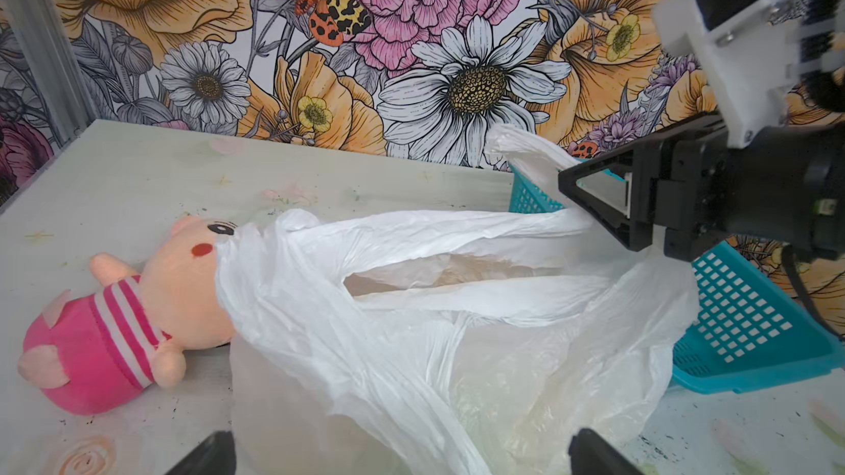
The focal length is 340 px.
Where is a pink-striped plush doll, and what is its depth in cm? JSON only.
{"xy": [101, 332], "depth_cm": 24.5}
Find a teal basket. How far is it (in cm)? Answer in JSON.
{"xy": [754, 332], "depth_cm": 43.2}
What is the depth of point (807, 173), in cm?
16.0
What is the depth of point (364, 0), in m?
0.50
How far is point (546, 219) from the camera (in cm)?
25.3
